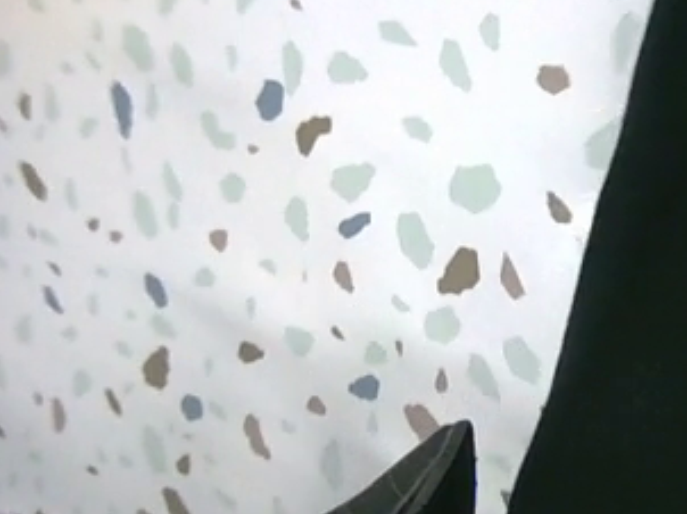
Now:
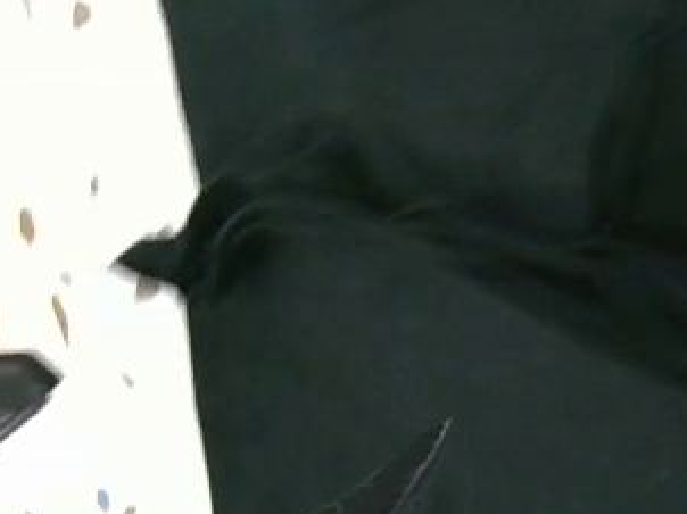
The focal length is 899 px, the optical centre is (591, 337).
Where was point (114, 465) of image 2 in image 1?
[324, 61]
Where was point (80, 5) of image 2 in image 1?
out of view
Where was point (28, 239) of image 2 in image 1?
out of view
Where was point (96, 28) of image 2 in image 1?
out of view
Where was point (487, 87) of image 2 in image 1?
out of view
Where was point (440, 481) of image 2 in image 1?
on the gripper
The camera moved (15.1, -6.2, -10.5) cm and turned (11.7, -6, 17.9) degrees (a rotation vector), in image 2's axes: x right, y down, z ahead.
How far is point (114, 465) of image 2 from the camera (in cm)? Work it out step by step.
Same point in image 1: (324, 61)
Lens distortion: small
Without the rotation = (324, 61) rotated by (-11.7, 6, -17.9) degrees = (390, 329)
Shift in x = 390 − 114 = 276 px
Pixels from centre = 390 − 591 = -201 px
Depth = (focal length × move right − pixels from centre × move ahead) / shift = (899 × 15.1 − (-201) × (-10.5)) / 276 = (13574.9 − 2110.5) / 276 = 11464.4 / 276 = 41.5 cm
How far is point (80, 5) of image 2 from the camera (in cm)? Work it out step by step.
Same point in image 1: out of view, so can't triangulate
Depth ≈ 33.4 cm
